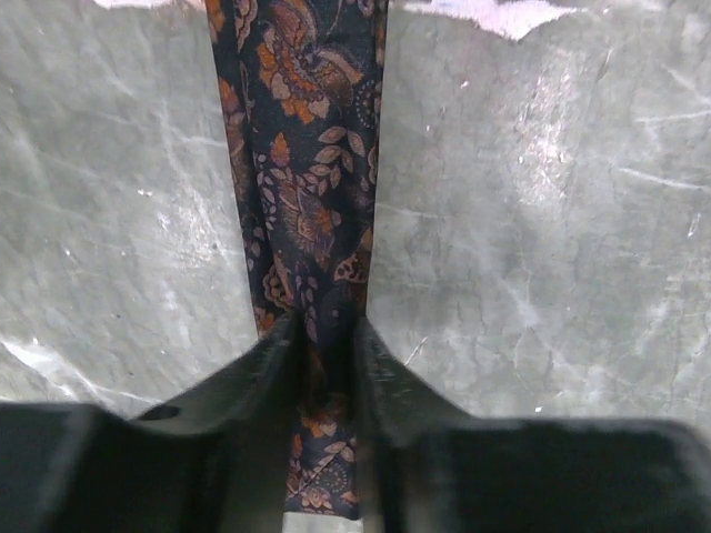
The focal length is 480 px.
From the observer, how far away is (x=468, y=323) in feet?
0.50

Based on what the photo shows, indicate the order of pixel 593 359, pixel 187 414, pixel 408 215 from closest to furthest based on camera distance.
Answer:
pixel 187 414 < pixel 408 215 < pixel 593 359

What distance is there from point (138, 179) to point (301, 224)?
0.05m

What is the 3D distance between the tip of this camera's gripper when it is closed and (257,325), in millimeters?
24

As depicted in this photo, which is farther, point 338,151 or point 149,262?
point 149,262

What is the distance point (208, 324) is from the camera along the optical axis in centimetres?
15.8

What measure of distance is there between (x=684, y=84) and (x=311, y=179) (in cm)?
9.3

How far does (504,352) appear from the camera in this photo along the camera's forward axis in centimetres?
15.9

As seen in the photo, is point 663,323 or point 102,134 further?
point 663,323

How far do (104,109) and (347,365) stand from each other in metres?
0.09

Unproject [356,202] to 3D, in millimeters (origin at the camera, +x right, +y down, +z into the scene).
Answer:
(0, -16, 121)

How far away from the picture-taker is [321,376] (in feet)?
0.43

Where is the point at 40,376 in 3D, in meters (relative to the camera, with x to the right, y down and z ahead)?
(-0.116, 0.041, 0.172)

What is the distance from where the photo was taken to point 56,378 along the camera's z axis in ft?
0.57

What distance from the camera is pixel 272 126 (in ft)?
0.37

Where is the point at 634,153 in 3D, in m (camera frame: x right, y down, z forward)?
(0.073, -0.029, 0.125)

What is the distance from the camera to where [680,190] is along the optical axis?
5.11 inches

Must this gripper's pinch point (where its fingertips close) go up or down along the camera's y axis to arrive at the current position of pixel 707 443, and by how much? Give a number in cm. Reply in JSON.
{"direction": "down", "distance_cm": 4.6}

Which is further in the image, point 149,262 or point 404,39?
point 149,262

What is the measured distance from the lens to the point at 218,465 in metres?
0.05

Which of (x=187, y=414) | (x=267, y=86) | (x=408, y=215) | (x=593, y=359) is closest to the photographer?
(x=187, y=414)

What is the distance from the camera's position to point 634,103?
119 millimetres

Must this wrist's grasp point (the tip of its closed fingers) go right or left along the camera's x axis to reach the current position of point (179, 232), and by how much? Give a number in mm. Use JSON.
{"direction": "left", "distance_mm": 43}

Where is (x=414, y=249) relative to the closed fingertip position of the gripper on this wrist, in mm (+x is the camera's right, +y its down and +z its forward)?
(26, -23, -8)

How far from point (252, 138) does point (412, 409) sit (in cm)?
7.6

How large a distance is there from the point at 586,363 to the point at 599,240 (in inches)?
1.81

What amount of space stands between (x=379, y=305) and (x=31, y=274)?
112 mm
